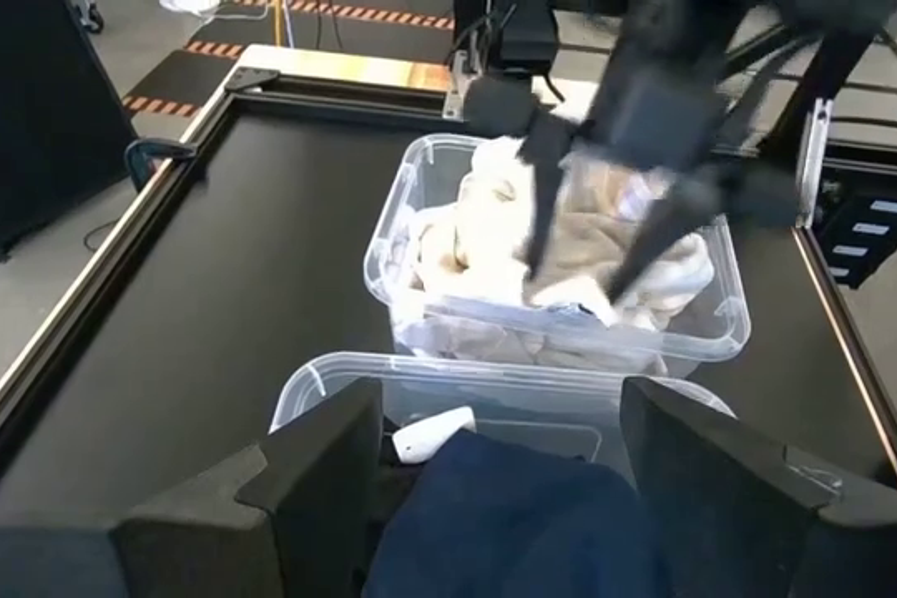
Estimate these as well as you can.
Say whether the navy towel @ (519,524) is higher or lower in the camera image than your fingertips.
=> lower
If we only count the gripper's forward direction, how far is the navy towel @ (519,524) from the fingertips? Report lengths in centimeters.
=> 13.5
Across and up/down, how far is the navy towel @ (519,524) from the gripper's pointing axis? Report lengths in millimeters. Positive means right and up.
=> [+24, -155]
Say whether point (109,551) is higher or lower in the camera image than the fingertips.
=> lower
